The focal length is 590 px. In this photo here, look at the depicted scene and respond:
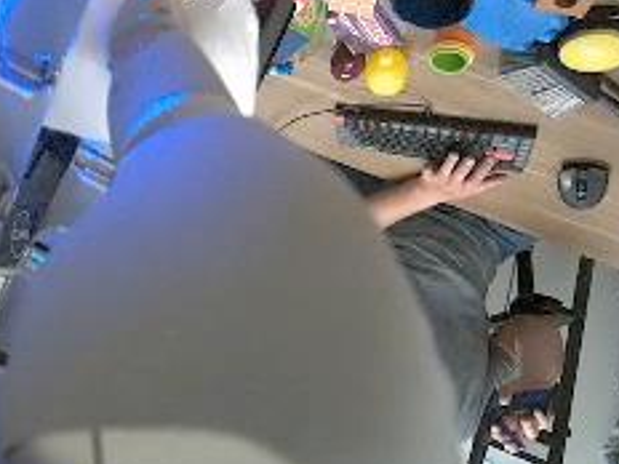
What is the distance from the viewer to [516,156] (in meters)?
1.07

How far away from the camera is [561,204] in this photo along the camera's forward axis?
126.6cm

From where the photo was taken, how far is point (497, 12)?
27.78 inches

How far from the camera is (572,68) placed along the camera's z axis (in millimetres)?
776

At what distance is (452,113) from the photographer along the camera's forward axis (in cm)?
103.6

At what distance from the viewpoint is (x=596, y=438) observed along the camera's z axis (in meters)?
2.52

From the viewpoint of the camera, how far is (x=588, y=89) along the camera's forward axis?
32.12 inches

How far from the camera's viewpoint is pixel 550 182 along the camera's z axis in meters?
1.21

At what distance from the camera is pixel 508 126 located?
1.04 meters
